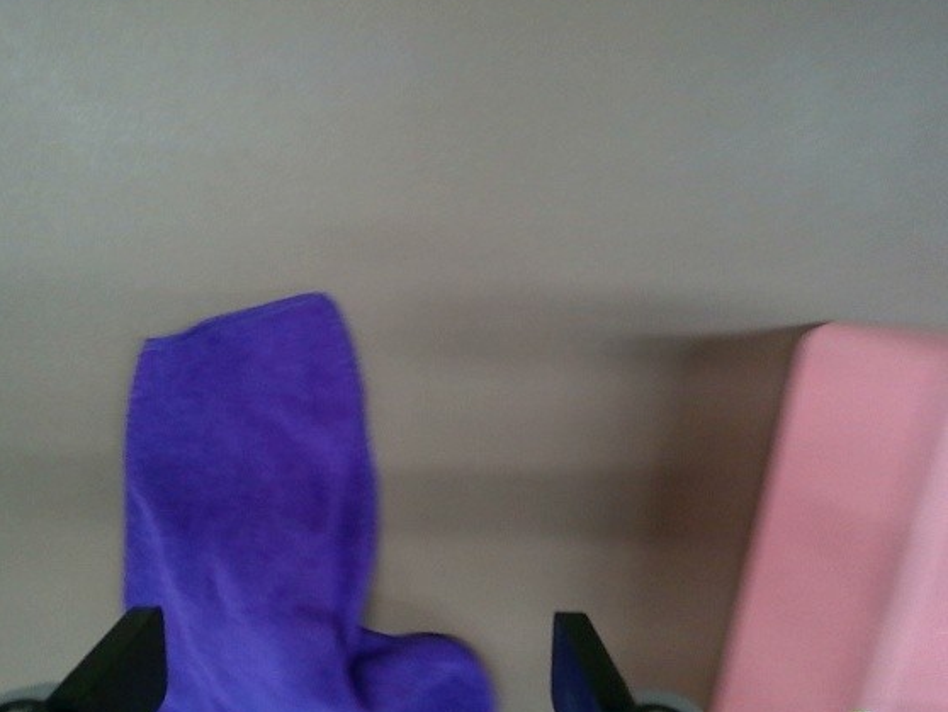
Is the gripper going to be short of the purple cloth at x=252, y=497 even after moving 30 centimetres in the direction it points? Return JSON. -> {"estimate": false}
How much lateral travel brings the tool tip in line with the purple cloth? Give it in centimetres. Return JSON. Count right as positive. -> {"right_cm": -5.9}
